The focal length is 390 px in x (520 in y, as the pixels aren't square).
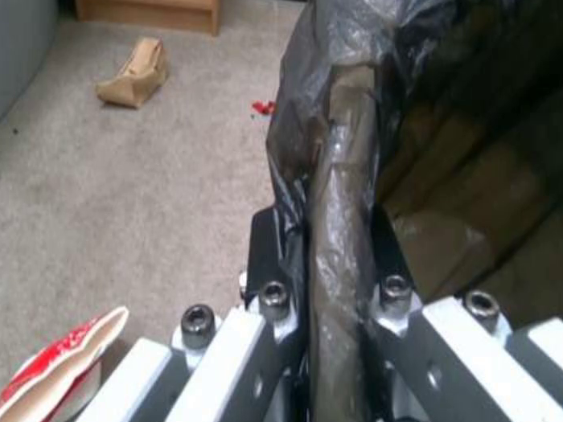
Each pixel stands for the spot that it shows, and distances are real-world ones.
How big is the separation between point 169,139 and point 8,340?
1.294ft

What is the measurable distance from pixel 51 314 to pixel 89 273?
0.217ft

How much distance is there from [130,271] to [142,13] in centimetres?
73.3

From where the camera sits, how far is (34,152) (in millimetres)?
733

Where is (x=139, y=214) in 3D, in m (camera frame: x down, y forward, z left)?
(0.004, 0.669, 0.239)

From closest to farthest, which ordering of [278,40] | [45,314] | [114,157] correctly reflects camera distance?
[45,314], [114,157], [278,40]

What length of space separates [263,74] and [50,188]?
54.9cm

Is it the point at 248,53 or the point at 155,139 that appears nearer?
the point at 155,139

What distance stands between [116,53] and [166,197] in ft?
1.483

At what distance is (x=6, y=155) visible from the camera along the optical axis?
716 millimetres

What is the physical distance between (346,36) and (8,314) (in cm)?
57.5

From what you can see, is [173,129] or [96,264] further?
[173,129]

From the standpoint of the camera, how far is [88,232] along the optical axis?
0.633 metres

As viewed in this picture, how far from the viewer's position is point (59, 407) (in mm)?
430

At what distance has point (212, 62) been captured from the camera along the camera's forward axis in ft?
3.373

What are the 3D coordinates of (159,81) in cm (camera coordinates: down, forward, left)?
(-23.0, 92.9, 28.8)

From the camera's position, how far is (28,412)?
1.321ft

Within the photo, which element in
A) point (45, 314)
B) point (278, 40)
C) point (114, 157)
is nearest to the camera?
point (45, 314)

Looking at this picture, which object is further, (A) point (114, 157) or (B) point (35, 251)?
(A) point (114, 157)

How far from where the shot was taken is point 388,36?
0.143 metres

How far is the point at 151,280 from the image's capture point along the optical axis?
59.8 centimetres

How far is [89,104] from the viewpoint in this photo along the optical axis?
2.765ft

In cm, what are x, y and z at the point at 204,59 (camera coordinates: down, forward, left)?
(-30.0, 103.4, 20.2)
